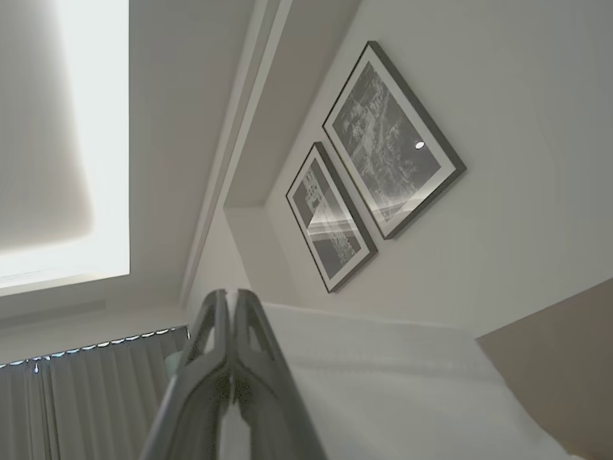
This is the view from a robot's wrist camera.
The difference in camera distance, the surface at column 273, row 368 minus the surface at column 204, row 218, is -2.62 metres.
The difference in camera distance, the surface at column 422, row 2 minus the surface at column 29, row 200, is -0.85 metres.
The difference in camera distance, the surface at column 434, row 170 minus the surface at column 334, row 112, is -0.41 metres.
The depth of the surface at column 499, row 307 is 1.26 metres.
